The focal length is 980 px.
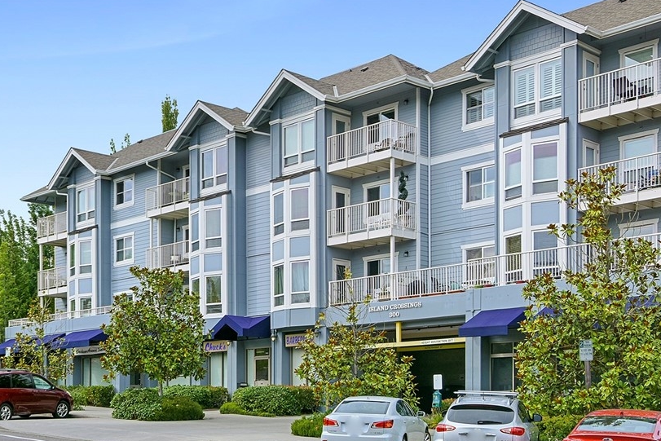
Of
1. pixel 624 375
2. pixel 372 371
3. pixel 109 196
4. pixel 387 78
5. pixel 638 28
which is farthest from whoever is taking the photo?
pixel 109 196

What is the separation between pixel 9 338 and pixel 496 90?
34267 mm

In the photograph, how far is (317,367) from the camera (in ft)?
93.2

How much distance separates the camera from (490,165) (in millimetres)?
37381

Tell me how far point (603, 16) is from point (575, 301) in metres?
16.3

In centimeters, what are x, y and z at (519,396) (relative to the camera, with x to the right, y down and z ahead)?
(428, 401, 2233)

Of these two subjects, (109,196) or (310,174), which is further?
(109,196)

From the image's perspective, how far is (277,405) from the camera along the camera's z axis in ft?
120

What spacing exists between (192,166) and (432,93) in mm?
13050

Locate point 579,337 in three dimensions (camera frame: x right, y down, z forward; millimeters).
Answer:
(5678, 2687, 22726)

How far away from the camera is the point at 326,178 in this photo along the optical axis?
134 feet

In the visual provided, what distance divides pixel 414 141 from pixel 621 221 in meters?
9.09

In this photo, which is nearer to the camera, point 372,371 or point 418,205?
point 372,371

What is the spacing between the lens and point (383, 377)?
2755 centimetres

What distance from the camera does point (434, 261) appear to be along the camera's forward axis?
3871 centimetres

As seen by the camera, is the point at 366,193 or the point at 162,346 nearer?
the point at 162,346

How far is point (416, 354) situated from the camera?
39617mm

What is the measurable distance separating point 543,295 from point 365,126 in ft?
60.5

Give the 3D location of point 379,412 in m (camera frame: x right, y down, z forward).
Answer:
(1.06, 4.19, 21.20)

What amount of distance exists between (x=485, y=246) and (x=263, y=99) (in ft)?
39.9

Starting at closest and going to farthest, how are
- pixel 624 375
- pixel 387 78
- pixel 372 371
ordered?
1. pixel 624 375
2. pixel 372 371
3. pixel 387 78

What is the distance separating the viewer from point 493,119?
37.6 metres

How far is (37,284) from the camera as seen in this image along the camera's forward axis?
6053cm
